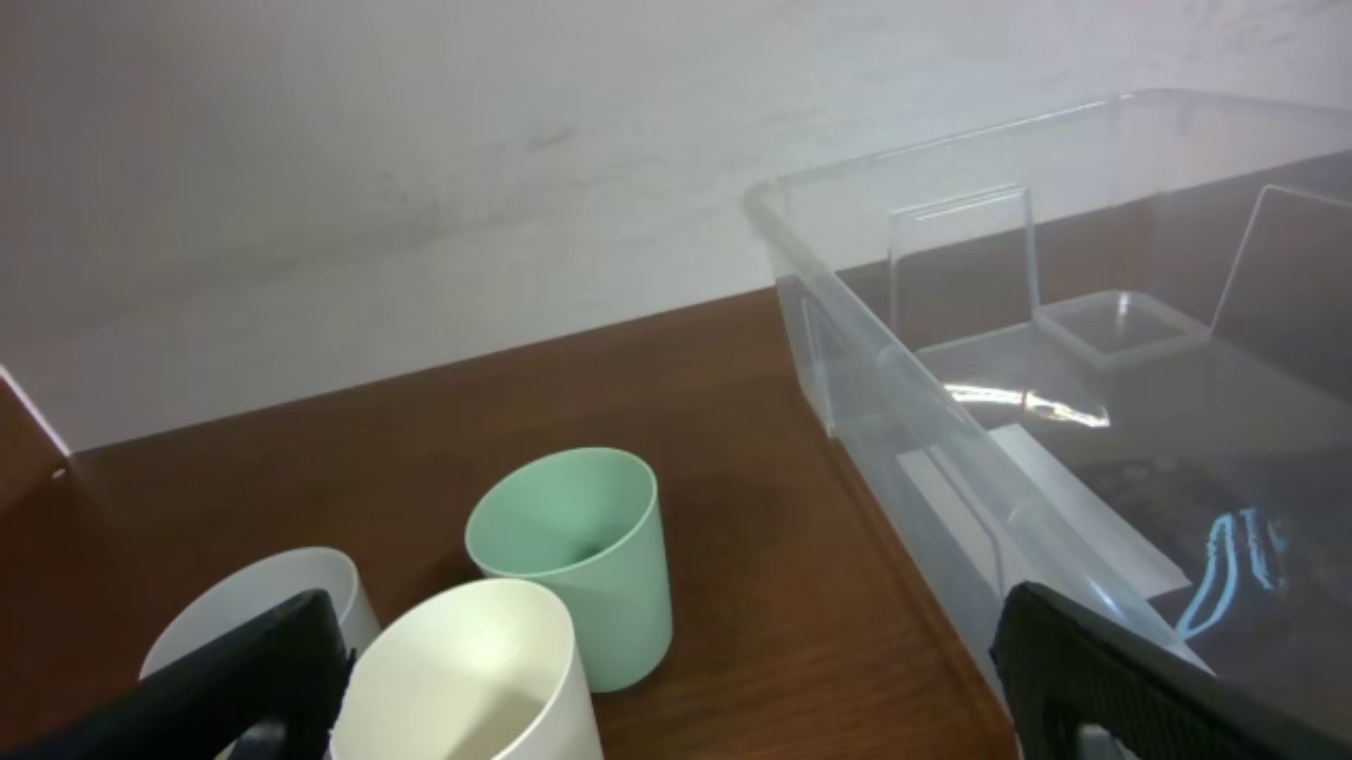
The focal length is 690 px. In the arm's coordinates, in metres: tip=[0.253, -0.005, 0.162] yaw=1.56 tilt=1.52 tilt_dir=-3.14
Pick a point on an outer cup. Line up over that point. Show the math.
Outer cup: at (467, 689)
Where the gripper would land: below the picture
Gap right in the picture ≈ -0.105 m
Gap up in the picture ≈ 0.100 m
Picture right, in the arm's axes = (cos(yaw), sin(yaw)) = (cos(1.56), sin(1.56)) = (0.011, 1.000)
Picture up, in the arm's axes = (-sin(yaw), cos(yaw)) = (-1.000, 0.011)
Move = gap right × picture right + gap up × picture up = -0.105 × (0.011, 1.000) + 0.100 × (-1.000, 0.011) = (-0.101, -0.104) m
Target = tip + move = (0.253, -0.005) + (-0.101, -0.104) = (0.152, -0.109) m
Distance to move = √((-0.101)² + (-0.104)²) = 0.145 m
Lined up already (within 0.02 m)? 0.145 ≥ 0.02, so no
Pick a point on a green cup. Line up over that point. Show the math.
Green cup: at (565, 520)
Where the gripper would land: below the picture
Gap right in the picture ≈ -0.078 m
Gap up in the picture ≈ 0.181 m
Picture right, in the arm's axes = (cos(yaw), sin(yaw)) = (cos(1.56), sin(1.56)) = (0.011, 1.000)
Picture up, in the arm's axes = (-sin(yaw), cos(yaw)) = (-1.000, 0.011)
Move = gap right × picture right + gap up × picture up = -0.078 × (0.011, 1.000) + 0.181 × (-1.000, 0.011) = (-0.182, -0.076) m
Target = tip + move = (0.253, -0.005) + (-0.182, -0.076) = (0.071, -0.081) m
Distance to move = √((-0.182)² + (-0.076)²) = 0.197 m
Lined up already (within 0.02 m)? 0.197 ≥ 0.02, so no
